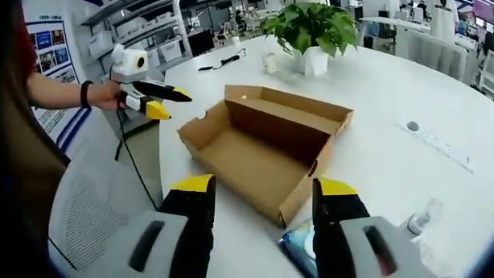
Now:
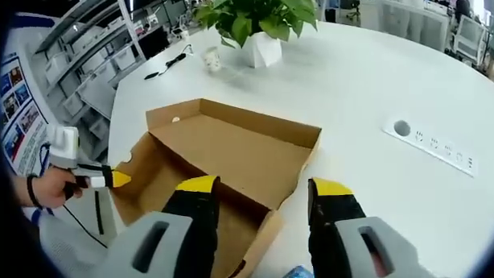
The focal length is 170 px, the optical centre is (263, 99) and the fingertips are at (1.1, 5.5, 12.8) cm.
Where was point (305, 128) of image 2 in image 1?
[340, 109]
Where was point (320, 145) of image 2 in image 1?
[351, 123]
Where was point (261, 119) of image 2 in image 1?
[308, 102]
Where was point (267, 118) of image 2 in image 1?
[312, 100]
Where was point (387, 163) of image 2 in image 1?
[399, 145]
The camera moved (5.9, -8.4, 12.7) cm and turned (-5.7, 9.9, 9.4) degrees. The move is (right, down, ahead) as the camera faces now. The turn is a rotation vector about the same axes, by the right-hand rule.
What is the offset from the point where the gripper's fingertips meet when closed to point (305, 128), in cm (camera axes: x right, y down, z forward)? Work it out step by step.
Same point in image 1: (340, 109)
Lens distortion: small
Without the rotation = (340, 109) rotated by (5.7, -9.9, -9.4) degrees = (306, 82)
Disparity in y = 82 - 128 = -46 px
Pixels from centre = 82 - 99 = -17 px
Depth = (focal length · move down - pixels from centre · move ahead) / disparity = (170 · (-8.4) - (-17) · 12.7) / (-46) = (-1428 - (-215.9)) / (-46) = -1212.1 / (-46) = 26.3 cm
Right of the camera ≈ 6.7 cm
Down from the camera ≈ 4.6 cm
Offset = (right, down, depth) - fingertips = (6.7, 4.6, 26.3) - (1.1, 5.5, 12.8) = (5.6, -0.9, 13.5) cm
Between the fingers? no
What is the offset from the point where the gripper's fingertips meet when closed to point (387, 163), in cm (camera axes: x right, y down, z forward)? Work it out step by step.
Same point in image 1: (399, 145)
Lens distortion: too large to triangulate
Estimated depth ≈ 21.8 cm
Right of the camera ≈ 21.1 cm
Down from the camera ≈ 10.8 cm
Offset = (right, down, depth) - fingertips = (21.1, 10.8, 21.8) - (1.1, 5.5, 12.8) = (20.0, 5.3, 9.0) cm
Between the fingers? no
